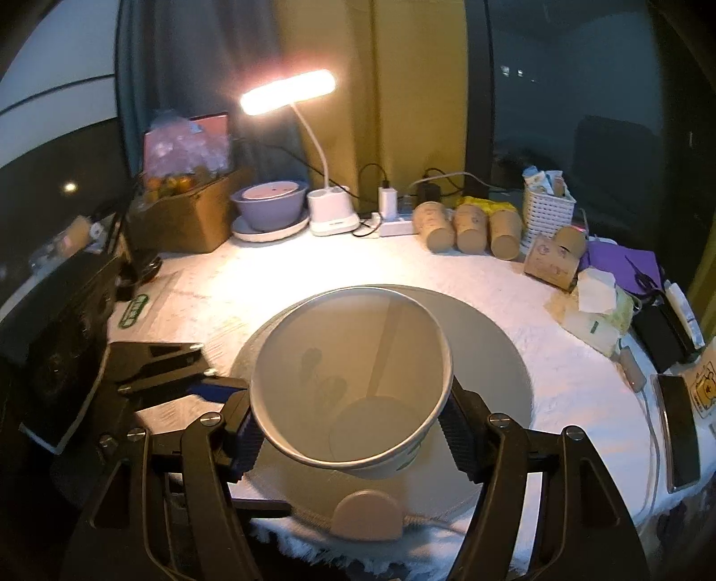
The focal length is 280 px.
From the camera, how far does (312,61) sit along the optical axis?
0.380 metres

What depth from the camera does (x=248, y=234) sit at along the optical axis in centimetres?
52.3

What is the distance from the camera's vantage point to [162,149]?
0.443 metres

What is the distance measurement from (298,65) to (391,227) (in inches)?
15.19

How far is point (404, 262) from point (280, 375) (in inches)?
14.78

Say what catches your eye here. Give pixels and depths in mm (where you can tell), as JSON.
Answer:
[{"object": "white paper cup", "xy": [354, 380], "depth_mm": 129}, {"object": "phone", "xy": [678, 429]}, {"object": "round grey mat", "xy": [492, 358], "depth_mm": 267}, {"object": "white basket", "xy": [548, 210], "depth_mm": 411}, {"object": "lit desk lamp", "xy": [291, 92], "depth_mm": 341}, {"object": "purple bowl", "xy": [269, 206], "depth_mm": 501}]

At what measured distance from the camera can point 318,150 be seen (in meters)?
0.488

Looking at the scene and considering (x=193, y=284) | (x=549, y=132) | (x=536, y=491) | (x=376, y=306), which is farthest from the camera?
(x=549, y=132)

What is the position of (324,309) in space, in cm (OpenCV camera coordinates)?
(-1.3, 0.7, 11.9)

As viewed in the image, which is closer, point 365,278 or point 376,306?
point 376,306

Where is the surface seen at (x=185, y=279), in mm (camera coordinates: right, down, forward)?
(-307, -24, 436)

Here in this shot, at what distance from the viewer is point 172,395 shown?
0.467 feet

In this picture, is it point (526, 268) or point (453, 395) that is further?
point (526, 268)

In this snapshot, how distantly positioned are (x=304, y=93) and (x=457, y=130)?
304 millimetres

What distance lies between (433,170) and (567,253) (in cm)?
31.1

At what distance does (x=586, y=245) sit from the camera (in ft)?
1.211

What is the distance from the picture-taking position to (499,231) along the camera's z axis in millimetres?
425

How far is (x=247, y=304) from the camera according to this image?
0.377 meters
